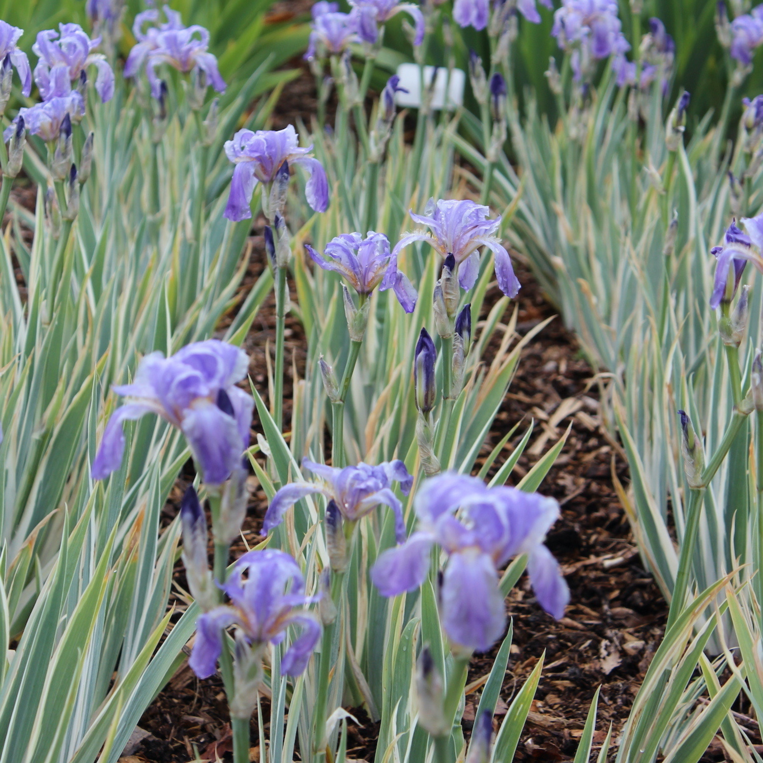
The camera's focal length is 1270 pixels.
Q: In this image, is the light purple iris bloom at pixel 474,553 narrower than 20 centimeters?
A: Yes
Q: Estimate depth: the unopened flower bud at pixel 197,550. Report lengths in cm. A rough figure will do.
A: 66
Q: Guess the length of the blank plastic tag at pixel 439,86. Report lengths in cm. A rough figure will do.
A: 9
Q: Along its longest axis, how long is the unopened flower bud at pixel 197,550, in cm? A rough figure will do.
A: 6
